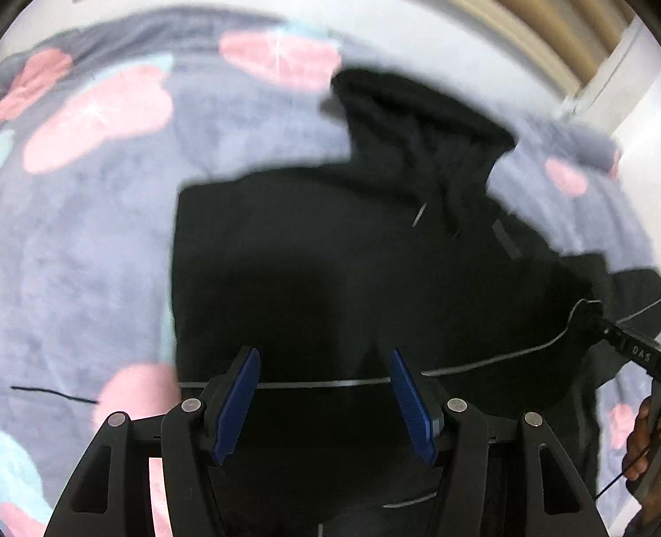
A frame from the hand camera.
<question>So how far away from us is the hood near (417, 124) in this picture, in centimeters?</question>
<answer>34.6 centimeters</answer>
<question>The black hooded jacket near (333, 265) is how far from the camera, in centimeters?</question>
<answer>21.7 centimeters</answer>
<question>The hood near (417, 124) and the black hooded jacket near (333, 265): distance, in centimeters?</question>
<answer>27.6 centimeters</answer>
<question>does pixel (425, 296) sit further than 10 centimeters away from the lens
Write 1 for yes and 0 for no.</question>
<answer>1</answer>
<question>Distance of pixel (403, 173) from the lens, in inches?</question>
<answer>11.4 inches</answer>
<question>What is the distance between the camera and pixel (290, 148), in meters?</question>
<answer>0.310 meters</answer>
